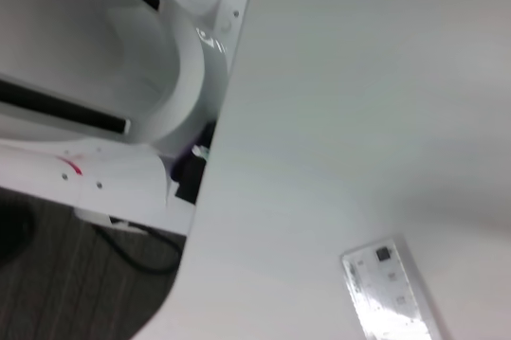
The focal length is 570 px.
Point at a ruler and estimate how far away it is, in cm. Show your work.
Pixel: (393, 292)
Opposite edges: (358, 314), (426, 288)
Span in the image = √((426 - 358)² + (314 - 288)²) = 73 px
True span ≈ 3.1 cm
Depth = focal length × true span / span in the image = 570 × 3.1 / 73 = 24.2 cm
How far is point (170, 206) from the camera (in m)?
0.822
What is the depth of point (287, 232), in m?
0.261
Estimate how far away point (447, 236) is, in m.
0.246
